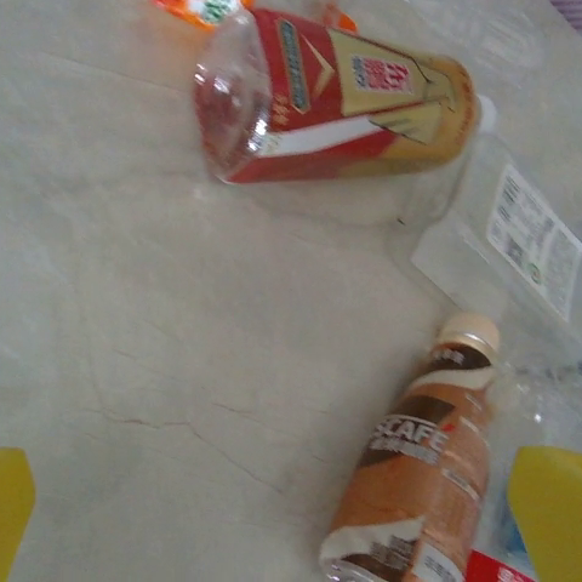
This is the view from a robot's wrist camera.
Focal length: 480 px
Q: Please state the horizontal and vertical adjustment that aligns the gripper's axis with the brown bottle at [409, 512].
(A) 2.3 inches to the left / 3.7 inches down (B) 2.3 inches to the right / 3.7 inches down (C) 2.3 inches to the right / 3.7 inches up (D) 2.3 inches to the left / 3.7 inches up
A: (B) 2.3 inches to the right / 3.7 inches down
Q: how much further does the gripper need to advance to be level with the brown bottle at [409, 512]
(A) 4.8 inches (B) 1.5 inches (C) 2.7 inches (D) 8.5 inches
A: (C) 2.7 inches
